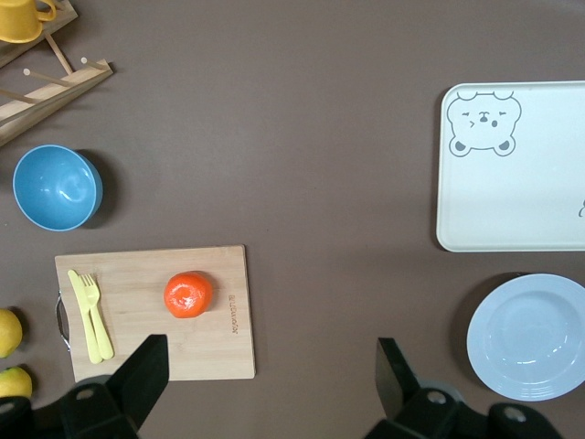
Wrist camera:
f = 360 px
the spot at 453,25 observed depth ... 54.2 centimetres
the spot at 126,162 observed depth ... 59.1 centimetres
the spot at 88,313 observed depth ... 61.1 centimetres
